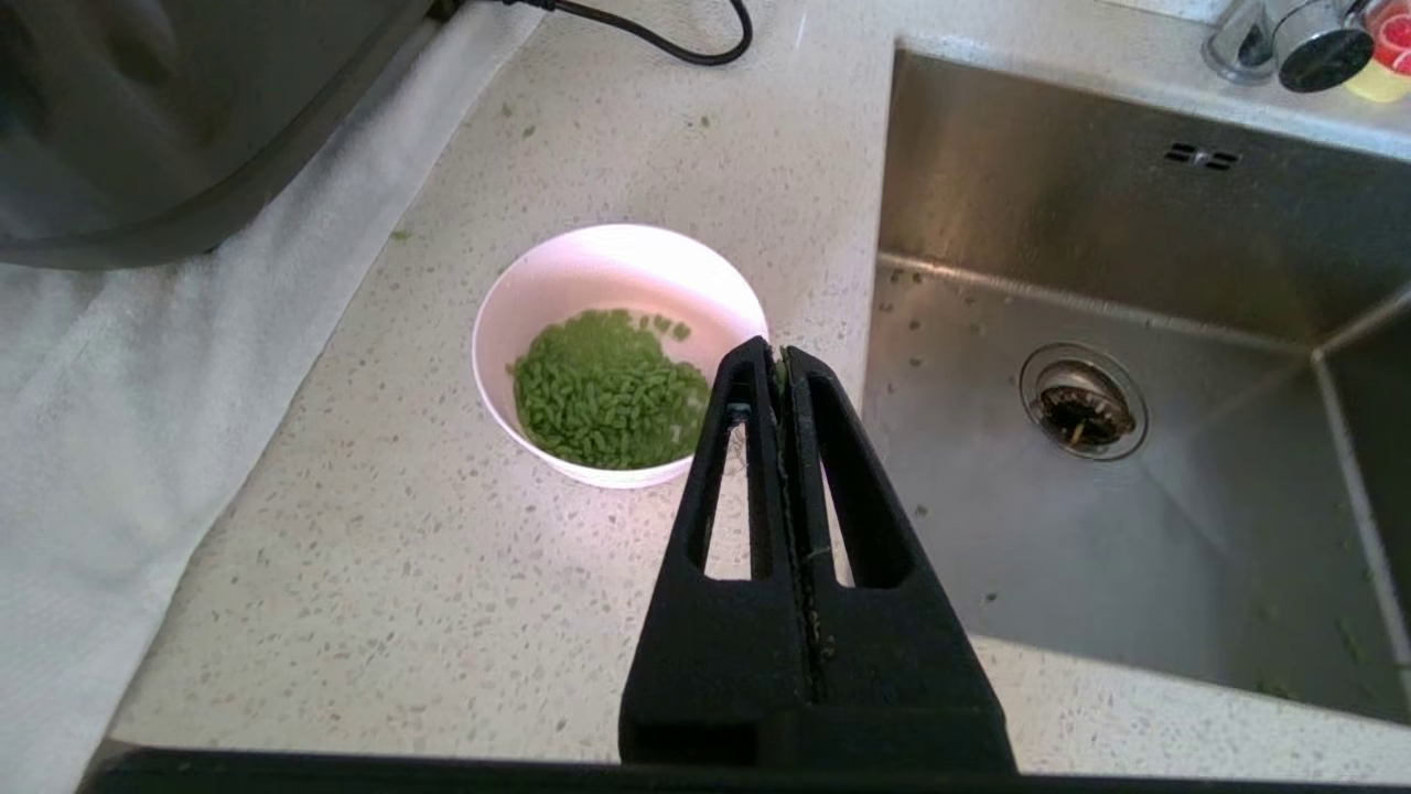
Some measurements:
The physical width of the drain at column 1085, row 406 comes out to 11 centimetres.
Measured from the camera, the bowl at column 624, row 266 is 31 centimetres away.
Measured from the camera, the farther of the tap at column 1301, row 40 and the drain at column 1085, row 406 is the drain.
